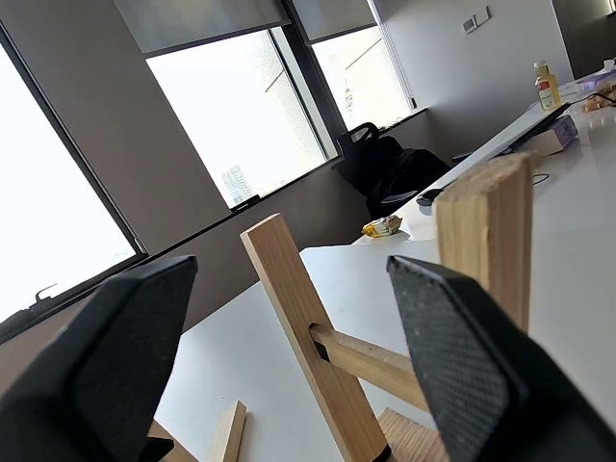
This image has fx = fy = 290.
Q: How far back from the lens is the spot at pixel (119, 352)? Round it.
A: 6 cm.
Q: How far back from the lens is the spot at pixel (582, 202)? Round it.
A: 48 cm.
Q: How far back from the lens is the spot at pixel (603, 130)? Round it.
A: 71 cm.
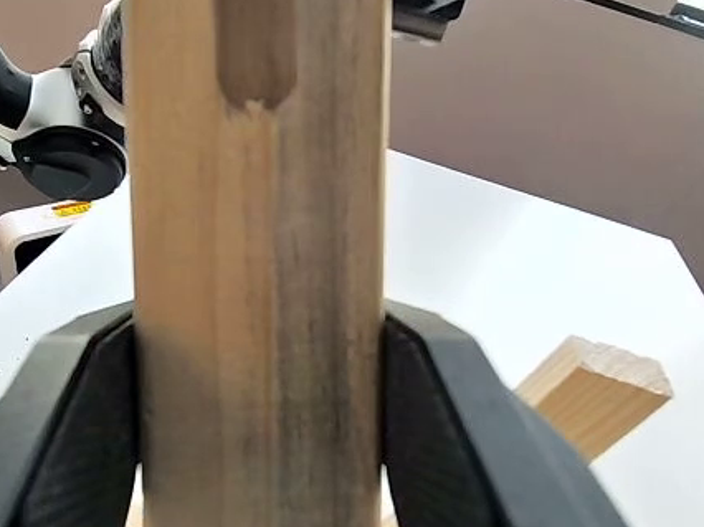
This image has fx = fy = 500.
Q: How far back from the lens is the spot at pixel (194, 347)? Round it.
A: 8 cm.
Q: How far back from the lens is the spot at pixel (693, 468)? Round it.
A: 52 cm.
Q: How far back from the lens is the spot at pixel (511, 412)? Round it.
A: 6 cm.
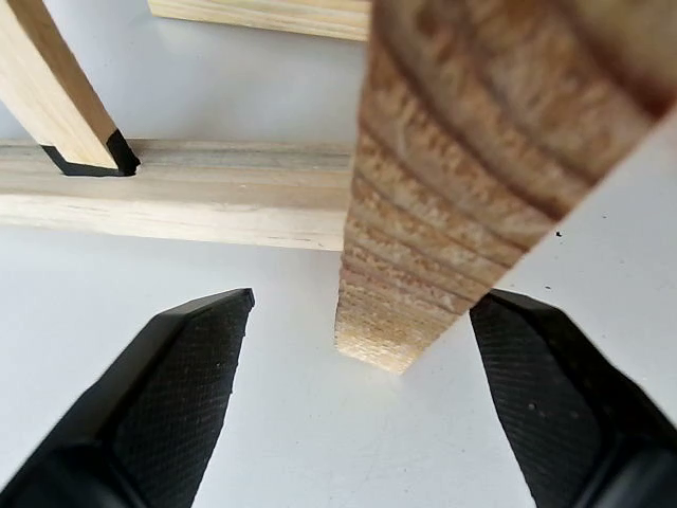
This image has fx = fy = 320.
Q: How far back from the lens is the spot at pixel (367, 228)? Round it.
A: 6 cm.
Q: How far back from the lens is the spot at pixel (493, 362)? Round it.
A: 8 cm.
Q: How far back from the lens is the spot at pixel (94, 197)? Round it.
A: 12 cm.
